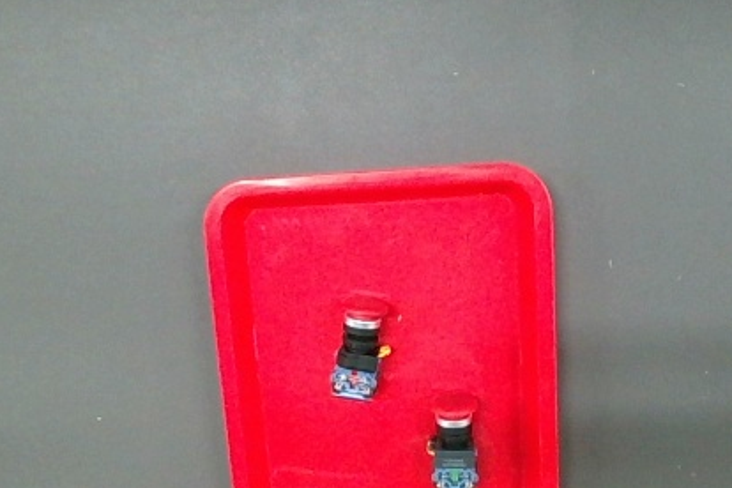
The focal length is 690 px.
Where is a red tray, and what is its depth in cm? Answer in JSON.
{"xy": [449, 243], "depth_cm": 53.7}
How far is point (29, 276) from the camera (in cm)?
57.6
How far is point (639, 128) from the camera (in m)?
0.512
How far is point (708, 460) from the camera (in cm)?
55.3
